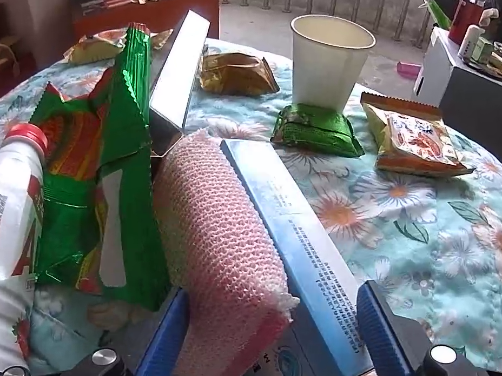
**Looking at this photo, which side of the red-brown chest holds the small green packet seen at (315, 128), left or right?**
Right

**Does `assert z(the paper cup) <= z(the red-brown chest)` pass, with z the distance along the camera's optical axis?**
Yes

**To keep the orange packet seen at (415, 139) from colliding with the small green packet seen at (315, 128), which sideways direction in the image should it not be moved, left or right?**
Left

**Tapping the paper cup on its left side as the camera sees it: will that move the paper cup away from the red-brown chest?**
Yes

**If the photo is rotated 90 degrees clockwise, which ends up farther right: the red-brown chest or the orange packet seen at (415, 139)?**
The red-brown chest

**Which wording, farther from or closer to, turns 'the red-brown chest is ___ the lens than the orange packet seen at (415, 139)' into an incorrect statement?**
Closer to

